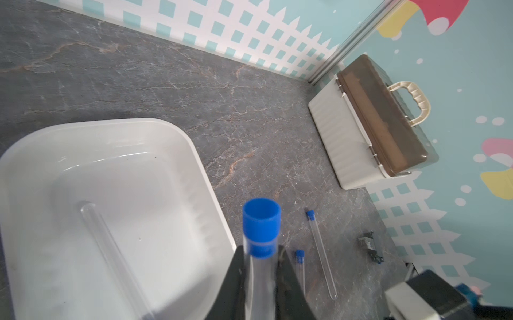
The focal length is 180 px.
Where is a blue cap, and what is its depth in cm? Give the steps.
Location: (260, 210)
Edge pixels: (243, 228), (279, 228)
Size in pixels = 279 − 243 = 36 px
Physical size ≈ 1.4 cm
Distance = focal length × physical size ÷ size in pixels = 180 × 1.4 ÷ 36 = 7.0 cm
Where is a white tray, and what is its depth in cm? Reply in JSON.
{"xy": [129, 166], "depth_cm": 24.4}
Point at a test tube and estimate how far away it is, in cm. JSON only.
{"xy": [310, 214], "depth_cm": 40.0}
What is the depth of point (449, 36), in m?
0.489
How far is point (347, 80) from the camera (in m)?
0.524
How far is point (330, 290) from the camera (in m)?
0.355
